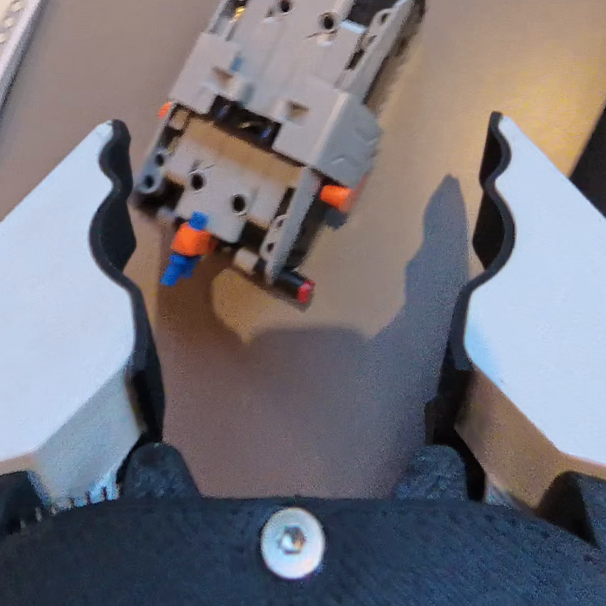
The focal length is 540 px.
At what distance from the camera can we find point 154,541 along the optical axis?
5.8 cm

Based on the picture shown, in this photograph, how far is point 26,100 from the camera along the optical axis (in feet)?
0.746

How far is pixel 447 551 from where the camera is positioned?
0.057 meters

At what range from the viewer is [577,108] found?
180 mm

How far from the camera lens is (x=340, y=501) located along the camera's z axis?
0.060m

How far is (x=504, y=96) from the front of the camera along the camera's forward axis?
0.184m

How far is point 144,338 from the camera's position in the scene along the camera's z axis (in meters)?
0.079

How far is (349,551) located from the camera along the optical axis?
5.7 centimetres

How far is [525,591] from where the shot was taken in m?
0.055
